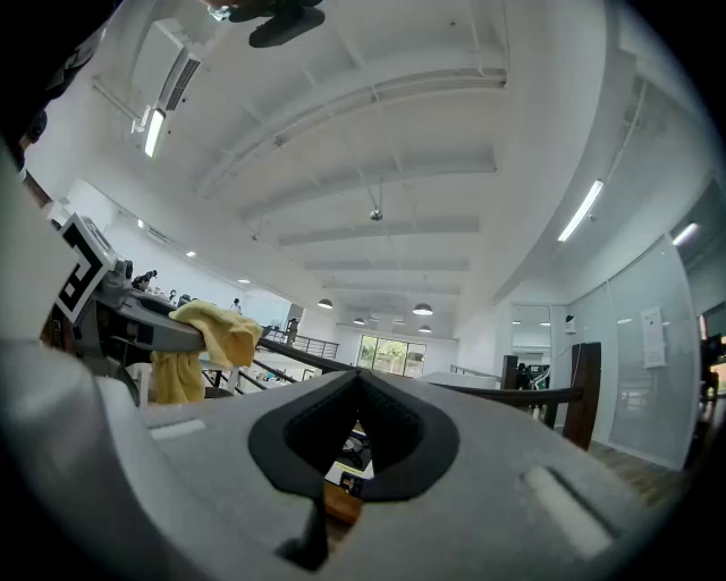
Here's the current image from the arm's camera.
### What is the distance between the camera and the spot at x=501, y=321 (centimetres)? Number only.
266.0

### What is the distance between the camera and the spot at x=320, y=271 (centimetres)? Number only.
559.0

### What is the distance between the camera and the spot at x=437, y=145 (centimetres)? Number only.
180.7

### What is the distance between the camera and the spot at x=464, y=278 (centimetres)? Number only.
438.5

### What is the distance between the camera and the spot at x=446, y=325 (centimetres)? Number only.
551.3

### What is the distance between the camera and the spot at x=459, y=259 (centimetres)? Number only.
393.6

